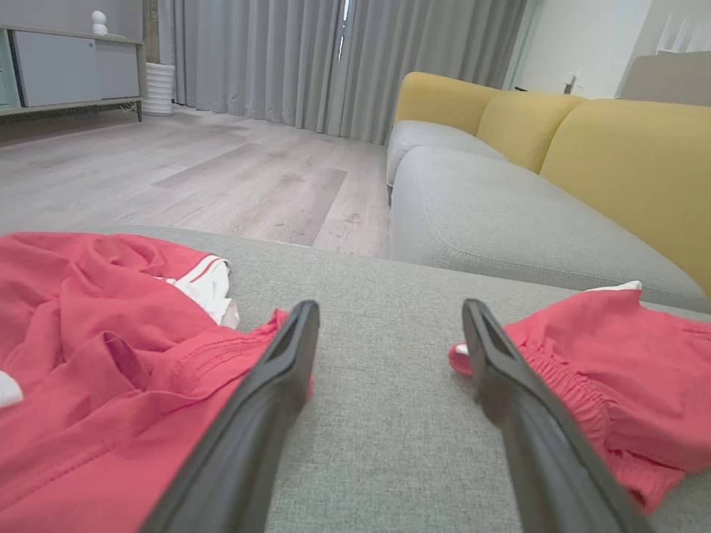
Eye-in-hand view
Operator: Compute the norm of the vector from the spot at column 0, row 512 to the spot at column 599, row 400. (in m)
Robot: 0.248 metres
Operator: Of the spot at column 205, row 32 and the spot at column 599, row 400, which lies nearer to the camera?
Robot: the spot at column 599, row 400
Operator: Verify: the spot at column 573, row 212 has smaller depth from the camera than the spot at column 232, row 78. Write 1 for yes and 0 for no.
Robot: 1
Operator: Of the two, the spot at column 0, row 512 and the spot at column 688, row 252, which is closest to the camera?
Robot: the spot at column 0, row 512
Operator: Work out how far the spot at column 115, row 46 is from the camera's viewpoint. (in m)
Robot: 2.208 metres
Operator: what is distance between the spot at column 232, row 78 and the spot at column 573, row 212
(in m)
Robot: 3.426 metres
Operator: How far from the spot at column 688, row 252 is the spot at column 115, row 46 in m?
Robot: 2.865 metres
